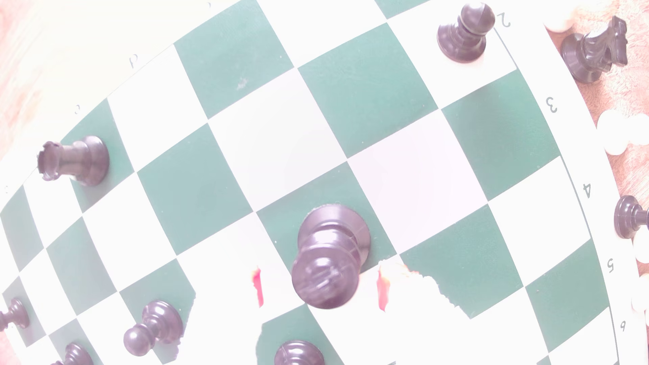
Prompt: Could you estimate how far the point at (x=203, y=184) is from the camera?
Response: approx. 0.147 metres

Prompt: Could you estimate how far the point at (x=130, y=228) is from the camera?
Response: approx. 0.149 metres

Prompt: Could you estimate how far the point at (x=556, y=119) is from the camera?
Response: approx. 0.140 metres

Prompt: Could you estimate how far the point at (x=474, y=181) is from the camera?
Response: approx. 0.143 metres

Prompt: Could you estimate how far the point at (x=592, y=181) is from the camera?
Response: approx. 0.141 metres

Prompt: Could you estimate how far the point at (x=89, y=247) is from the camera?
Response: approx. 0.151 metres

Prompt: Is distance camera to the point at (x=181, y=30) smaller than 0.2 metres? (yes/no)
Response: yes

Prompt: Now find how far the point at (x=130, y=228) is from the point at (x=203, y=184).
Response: approx. 0.039 metres

